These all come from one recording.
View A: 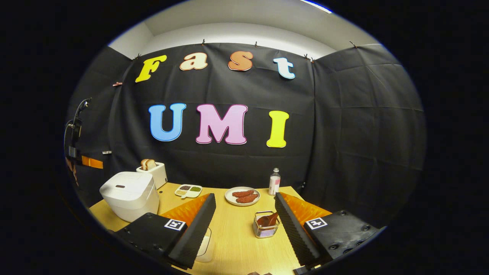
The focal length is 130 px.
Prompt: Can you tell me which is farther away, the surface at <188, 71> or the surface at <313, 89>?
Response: The surface at <313, 89> is farther.

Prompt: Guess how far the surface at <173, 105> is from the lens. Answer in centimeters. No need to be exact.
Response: Its depth is about 74 cm.

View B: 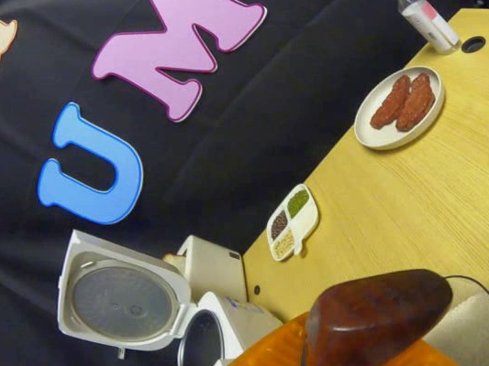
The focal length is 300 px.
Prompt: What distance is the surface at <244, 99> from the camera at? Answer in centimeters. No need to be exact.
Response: Maybe 68 cm.

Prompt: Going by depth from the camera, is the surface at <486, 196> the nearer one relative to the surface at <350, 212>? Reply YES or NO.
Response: YES

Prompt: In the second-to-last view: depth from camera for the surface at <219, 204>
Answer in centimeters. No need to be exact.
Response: Approximately 55 cm.

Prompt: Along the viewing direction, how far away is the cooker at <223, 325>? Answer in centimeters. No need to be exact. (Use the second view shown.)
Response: Its depth is about 39 cm.

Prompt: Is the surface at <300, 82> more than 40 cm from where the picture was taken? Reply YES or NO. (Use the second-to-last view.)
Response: YES

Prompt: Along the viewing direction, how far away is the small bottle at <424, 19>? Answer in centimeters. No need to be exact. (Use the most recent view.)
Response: About 38 cm from the camera.

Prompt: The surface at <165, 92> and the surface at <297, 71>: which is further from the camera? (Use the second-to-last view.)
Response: The surface at <297, 71> lies farther out.

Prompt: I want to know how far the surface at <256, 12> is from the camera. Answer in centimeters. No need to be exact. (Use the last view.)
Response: Looks like 58 cm.

